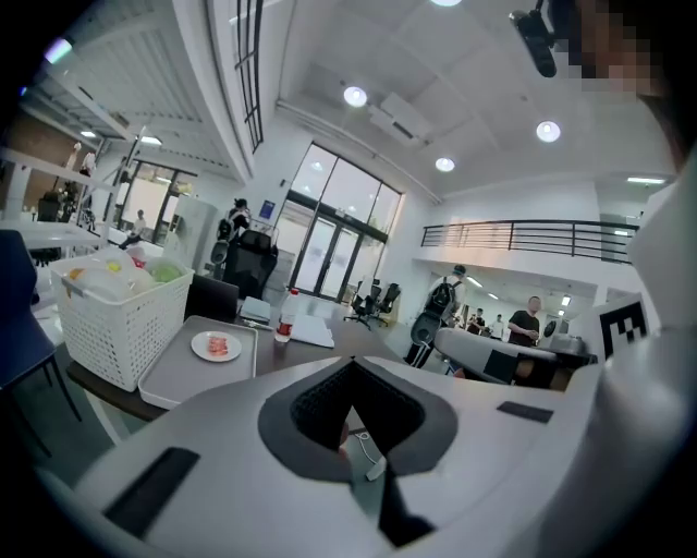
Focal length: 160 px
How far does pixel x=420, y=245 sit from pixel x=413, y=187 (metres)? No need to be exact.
Approx. 2.0 metres.
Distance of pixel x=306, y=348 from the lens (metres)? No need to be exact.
Approx. 0.6 metres.
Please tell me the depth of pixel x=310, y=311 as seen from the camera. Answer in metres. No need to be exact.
Approx. 3.4 metres.
